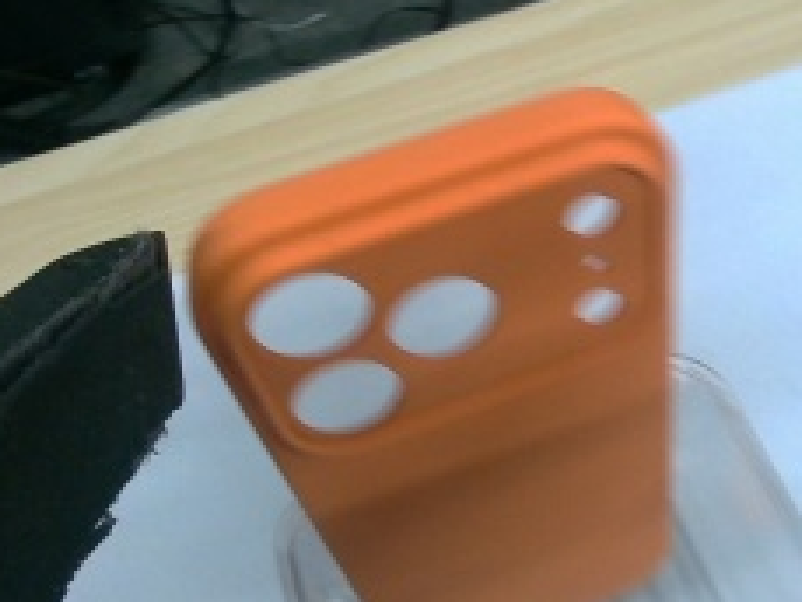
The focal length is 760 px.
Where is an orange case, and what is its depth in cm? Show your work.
Location: (499, 344)
Edge pixels: (272, 449), (668, 320)
Size in pixels = sqrt((668 - 272)**2 + (449 - 320)**2) = 416 px
Actual size ~ 7.3 cm
Distance from the camera = focal length * actual size / size in pixels = 760 * 7.3 / 416 = 13.3 cm
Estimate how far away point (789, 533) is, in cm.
21.6
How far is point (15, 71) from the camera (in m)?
1.159
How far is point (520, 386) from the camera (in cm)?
13.7
